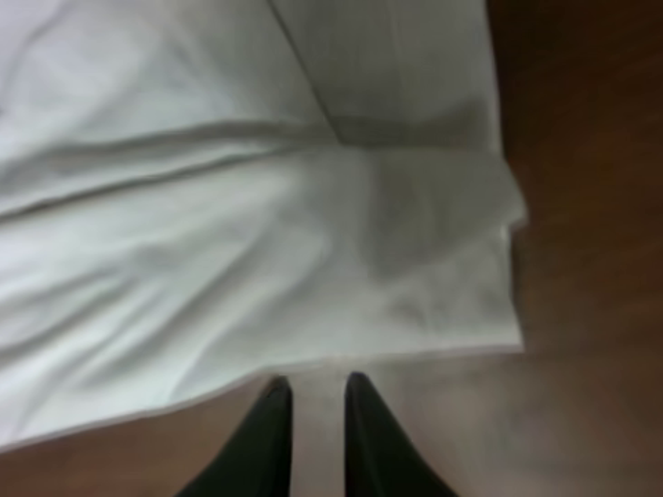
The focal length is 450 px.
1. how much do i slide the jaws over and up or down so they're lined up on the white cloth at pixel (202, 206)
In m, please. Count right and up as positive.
(-0.038, 0.023)
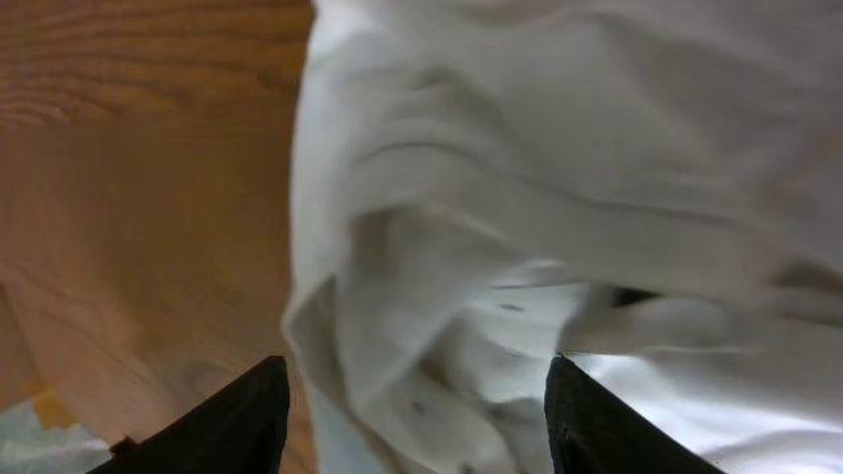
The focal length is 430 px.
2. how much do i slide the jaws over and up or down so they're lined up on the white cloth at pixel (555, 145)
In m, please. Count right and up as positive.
(0.036, 0.046)
